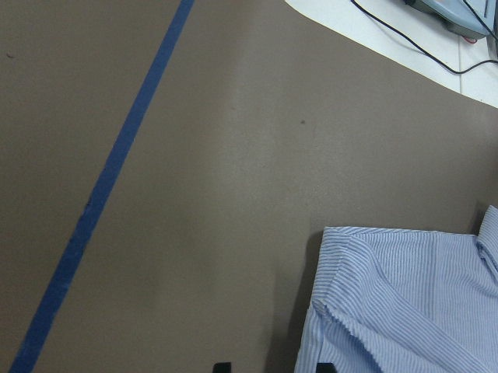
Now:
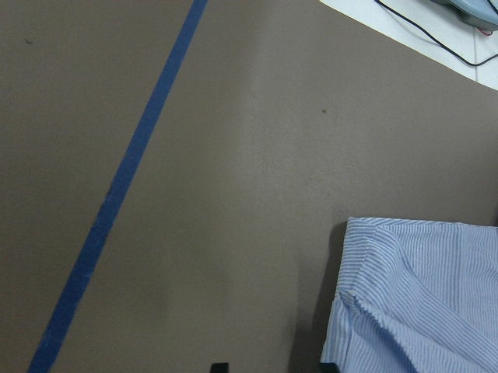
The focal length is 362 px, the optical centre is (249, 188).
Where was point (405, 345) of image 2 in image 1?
[374, 352]
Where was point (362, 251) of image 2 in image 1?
[336, 260]
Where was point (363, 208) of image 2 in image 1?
[340, 217]
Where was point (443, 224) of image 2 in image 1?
[419, 233]
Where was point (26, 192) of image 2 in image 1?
[6, 204]
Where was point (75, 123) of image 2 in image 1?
[55, 137]
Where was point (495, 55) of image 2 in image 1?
[479, 63]
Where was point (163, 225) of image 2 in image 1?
[141, 236]
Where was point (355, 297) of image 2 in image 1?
[326, 306]
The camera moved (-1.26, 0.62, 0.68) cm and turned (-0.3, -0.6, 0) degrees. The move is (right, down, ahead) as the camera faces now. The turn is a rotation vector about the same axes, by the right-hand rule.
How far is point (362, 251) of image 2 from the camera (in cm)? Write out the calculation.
Match in image 1: (336, 260)
Lens distortion: small
With the camera's turn undone = (336, 260) rotated by (0.3, 0.6, 0) degrees = (340, 258)
Disparity in x = 340 − 362 = -22 px
Pixels from centre = 340 − 249 = 91 px
Depth = (focal length × move right − pixels from centre × move ahead) ÷ disparity = (362 × (-1.26) − 91 × 0.68) ÷ (-22) = (-456.12 − 61.88) ÷ (-22) = -518 ÷ (-22) = 23.5 cm
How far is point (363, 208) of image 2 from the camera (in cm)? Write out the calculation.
Match in image 1: (340, 217)
Lens distortion: small
With the camera's turn undone = (340, 217) rotated by (0.3, 0.6, 0) degrees = (344, 215)
Disparity in x = 344 − 363 = -19 px
Pixels from centre = 344 − 249 = 95 px
Depth = (focal length × move right − pixels from centre × move ahead) ÷ disparity = (362 × (-1.26) − 95 × 0.68) ÷ (-19) = (-456.12 − 64.6) ÷ (-19) = -520.72 ÷ (-19) = 27.4 cm
